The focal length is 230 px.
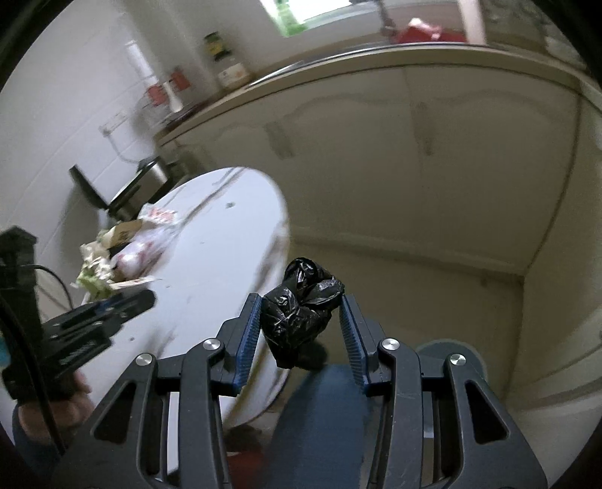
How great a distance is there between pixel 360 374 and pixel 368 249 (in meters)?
0.89

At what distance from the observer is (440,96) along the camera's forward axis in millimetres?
352

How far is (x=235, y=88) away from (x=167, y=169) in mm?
590

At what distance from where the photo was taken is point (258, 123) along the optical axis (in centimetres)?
67.8

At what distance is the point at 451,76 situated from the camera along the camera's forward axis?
30.4 centimetres

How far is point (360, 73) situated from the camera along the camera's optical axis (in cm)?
40.9

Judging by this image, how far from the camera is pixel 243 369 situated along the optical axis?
75mm

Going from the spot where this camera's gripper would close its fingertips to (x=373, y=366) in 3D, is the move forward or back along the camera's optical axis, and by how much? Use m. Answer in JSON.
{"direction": "back", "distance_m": 0.059}

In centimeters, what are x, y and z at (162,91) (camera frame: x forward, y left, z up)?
(91.1, 73.8, 82.9)

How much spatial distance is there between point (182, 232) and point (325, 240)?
77.5 centimetres

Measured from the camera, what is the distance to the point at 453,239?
2.094 feet

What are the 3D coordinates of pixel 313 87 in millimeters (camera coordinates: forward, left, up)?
(494, -40, 395)

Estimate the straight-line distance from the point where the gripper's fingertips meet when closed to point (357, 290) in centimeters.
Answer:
80.9

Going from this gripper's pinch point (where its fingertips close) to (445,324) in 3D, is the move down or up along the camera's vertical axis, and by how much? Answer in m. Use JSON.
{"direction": "down", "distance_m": 0.243}

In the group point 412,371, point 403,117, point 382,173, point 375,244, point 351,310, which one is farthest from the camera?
point 375,244

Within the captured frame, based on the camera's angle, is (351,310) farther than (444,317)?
No

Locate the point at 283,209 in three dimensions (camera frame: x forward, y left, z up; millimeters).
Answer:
(253, 15, 37)

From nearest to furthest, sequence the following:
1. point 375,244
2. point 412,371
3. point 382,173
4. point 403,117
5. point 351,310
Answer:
1. point 412,371
2. point 351,310
3. point 403,117
4. point 382,173
5. point 375,244

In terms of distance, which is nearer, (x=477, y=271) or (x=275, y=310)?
(x=275, y=310)

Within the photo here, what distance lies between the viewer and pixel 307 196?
2.815 feet

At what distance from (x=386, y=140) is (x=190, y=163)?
93.2cm

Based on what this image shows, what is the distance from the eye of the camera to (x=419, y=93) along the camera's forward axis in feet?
1.24

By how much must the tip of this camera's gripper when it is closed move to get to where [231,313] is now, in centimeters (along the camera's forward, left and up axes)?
(5.5, 5.7, -2.2)

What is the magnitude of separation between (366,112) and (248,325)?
1.838 ft

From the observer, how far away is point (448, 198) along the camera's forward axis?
54.2cm

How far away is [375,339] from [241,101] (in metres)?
0.76

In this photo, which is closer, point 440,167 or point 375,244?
point 440,167
